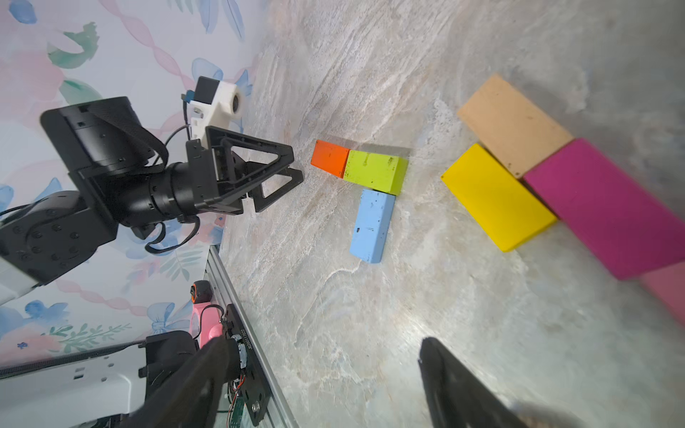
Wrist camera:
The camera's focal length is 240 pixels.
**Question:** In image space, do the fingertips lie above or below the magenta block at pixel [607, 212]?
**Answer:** below

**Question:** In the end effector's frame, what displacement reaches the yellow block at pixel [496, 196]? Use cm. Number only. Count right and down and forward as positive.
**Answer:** [10.3, -3.1, 7.4]

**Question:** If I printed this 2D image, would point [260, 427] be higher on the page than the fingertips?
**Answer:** no

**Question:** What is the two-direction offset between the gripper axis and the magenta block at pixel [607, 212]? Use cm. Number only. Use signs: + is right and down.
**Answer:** [13.1, -3.8]

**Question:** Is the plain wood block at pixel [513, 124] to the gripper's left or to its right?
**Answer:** right

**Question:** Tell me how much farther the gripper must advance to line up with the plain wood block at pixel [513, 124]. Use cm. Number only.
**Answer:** 8.9

